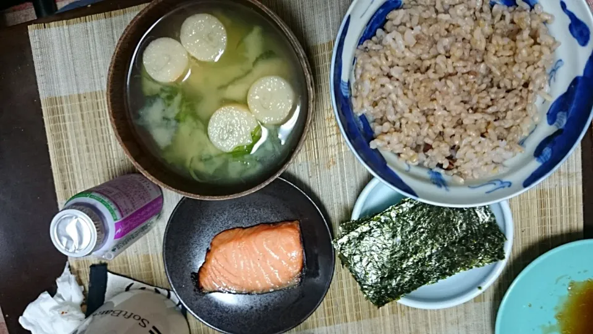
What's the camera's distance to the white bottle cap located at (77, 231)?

419 millimeters

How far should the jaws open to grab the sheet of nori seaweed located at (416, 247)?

63 millimeters

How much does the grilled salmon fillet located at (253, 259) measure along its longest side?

81 millimeters

